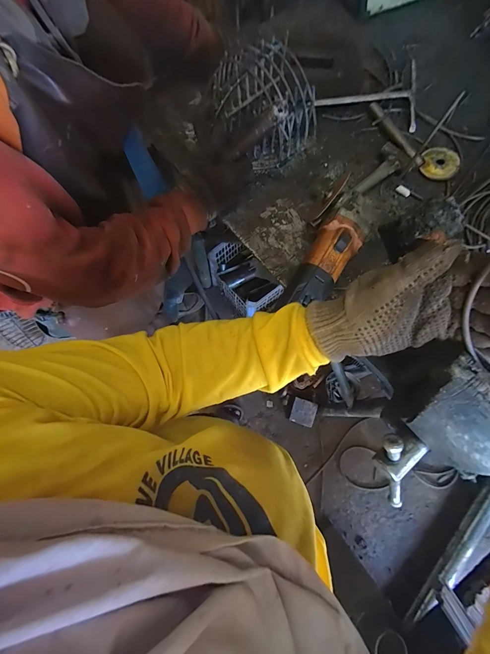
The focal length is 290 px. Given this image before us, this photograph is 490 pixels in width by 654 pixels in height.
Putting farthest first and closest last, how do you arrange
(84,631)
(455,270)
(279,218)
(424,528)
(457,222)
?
(424,528), (279,218), (457,222), (455,270), (84,631)

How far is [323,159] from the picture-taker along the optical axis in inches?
23.09

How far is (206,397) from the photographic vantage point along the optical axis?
12.94 inches

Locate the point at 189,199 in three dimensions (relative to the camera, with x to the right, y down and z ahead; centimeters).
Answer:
(-8.6, -19.7, 45.3)

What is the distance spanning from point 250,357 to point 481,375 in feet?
0.690

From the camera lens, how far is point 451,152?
0.570 meters

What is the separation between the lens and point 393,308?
0.234 meters

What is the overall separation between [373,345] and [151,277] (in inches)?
13.13

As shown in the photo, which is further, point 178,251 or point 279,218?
point 279,218

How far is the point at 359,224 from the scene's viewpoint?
0.465 metres

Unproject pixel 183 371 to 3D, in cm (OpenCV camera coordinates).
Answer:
(-6.6, 4.8, 31.5)

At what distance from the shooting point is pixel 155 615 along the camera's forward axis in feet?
0.496

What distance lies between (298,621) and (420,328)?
0.248 meters

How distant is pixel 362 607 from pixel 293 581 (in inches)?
39.75

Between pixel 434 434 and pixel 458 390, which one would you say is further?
pixel 434 434

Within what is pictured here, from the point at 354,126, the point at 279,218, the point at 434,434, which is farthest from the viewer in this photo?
the point at 354,126

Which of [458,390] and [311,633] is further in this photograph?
[458,390]

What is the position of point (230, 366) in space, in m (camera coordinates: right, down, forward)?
(-0.016, 0.042, 0.312)

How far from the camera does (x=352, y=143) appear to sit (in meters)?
0.600

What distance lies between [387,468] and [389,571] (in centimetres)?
119.9

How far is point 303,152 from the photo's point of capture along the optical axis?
584 millimetres

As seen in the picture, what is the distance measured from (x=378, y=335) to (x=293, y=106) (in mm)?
483

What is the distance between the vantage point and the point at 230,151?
48.1 cm
